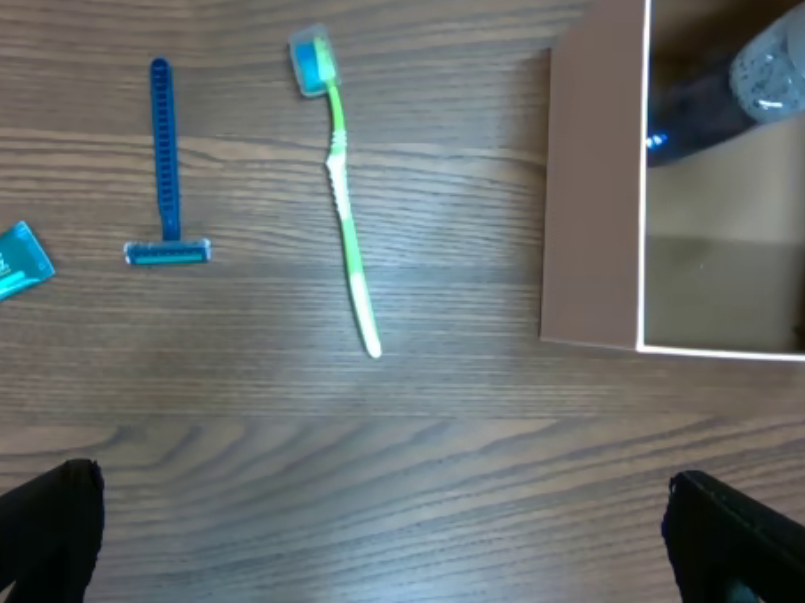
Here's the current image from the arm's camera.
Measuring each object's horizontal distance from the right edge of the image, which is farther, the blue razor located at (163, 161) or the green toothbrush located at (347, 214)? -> the blue razor
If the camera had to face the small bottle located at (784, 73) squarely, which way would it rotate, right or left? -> right
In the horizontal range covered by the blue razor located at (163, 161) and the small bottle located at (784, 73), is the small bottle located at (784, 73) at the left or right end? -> right
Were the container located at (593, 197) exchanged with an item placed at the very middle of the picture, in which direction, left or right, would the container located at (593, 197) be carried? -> left
